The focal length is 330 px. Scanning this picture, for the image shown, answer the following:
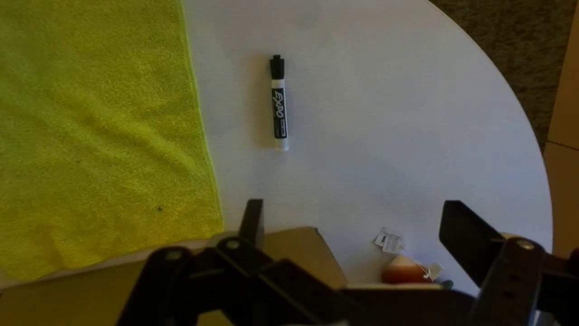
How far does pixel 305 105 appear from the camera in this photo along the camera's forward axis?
1.467ft

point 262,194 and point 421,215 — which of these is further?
point 421,215

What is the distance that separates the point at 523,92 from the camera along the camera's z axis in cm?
121.1

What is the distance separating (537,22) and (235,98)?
1205 millimetres

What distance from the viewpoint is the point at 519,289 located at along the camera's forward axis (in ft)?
0.282

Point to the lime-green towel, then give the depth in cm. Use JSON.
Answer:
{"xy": [108, 136], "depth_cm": 40.4}

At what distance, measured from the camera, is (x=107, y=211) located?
1.438 ft

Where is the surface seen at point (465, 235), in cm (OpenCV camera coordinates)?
(7.3, 2.9, 13.8)

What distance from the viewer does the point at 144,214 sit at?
45.2 centimetres

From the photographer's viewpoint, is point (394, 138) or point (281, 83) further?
point (394, 138)

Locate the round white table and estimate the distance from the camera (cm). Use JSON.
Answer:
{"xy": [385, 136], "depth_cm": 48.9}

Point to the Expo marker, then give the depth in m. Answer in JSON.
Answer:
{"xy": [279, 103], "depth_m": 0.428}

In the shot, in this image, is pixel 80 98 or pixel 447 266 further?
pixel 447 266

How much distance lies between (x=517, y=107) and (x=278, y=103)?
1.181 ft

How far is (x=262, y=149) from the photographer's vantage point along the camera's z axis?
457 mm

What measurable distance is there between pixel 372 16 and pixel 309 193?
25.5 centimetres

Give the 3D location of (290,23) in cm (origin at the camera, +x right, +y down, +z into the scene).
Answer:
(0.0, -17.2, 40.5)

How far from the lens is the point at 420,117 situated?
1.601 ft

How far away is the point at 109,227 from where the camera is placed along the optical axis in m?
0.446

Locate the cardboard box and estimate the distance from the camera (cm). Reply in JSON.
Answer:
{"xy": [301, 253], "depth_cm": 45.4}

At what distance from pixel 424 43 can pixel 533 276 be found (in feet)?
1.388
